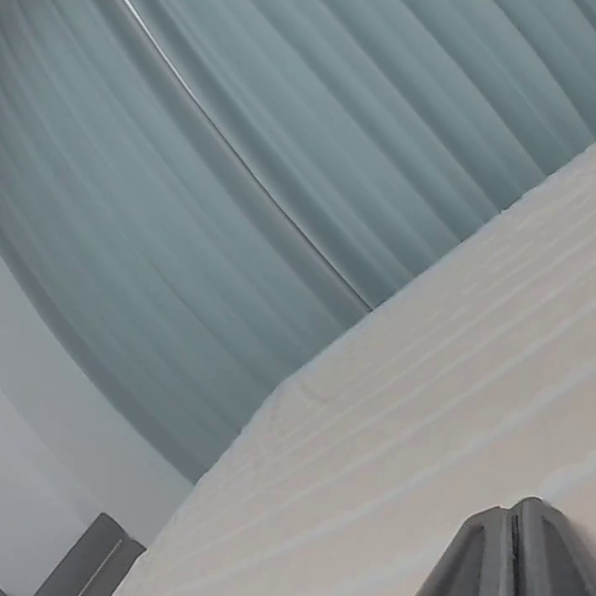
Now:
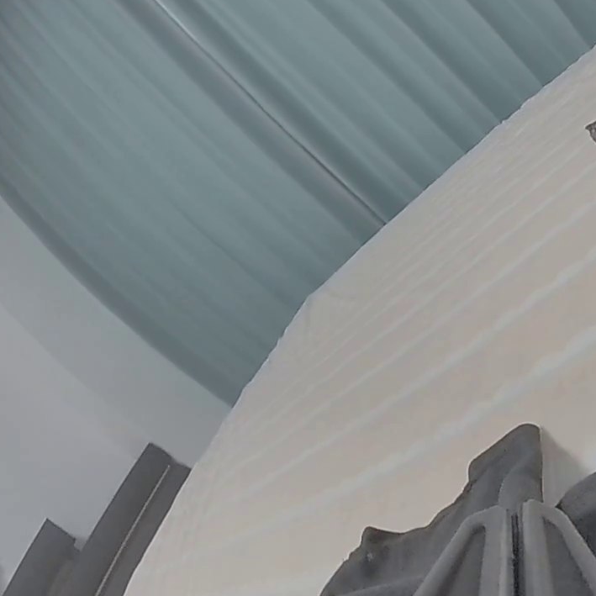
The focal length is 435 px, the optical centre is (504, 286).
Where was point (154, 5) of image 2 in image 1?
[156, 57]
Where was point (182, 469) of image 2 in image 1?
[135, 546]
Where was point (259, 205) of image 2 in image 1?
[240, 277]
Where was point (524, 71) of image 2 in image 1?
[527, 160]
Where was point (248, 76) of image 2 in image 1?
[242, 141]
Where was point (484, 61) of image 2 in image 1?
[486, 147]
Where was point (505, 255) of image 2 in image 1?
[510, 393]
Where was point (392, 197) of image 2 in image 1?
[380, 283]
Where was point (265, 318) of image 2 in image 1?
[236, 396]
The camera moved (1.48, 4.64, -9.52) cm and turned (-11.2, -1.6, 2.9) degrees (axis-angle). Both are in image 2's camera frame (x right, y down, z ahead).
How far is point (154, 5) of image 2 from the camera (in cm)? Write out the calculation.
In image 1: (156, 57)
Lens distortion: too large to triangulate
Estimated depth: about 115.0 cm
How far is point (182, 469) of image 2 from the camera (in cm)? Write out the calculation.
In image 1: (135, 546)
Lens distortion: too large to triangulate
Estimated depth: about 190.8 cm
